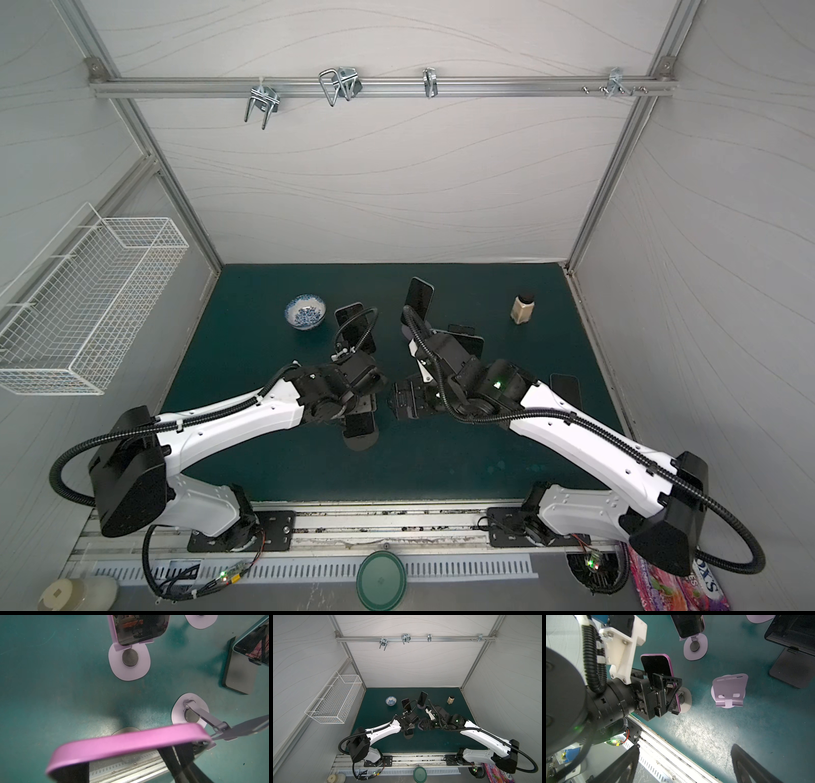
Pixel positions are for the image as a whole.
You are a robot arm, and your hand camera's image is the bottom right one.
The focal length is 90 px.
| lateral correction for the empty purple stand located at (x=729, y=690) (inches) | right by 4 |
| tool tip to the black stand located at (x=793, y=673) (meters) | 0.28 |
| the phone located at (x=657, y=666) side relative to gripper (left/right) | left |
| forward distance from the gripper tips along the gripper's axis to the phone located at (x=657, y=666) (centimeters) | 13 |
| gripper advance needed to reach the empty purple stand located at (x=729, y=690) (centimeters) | 11 |
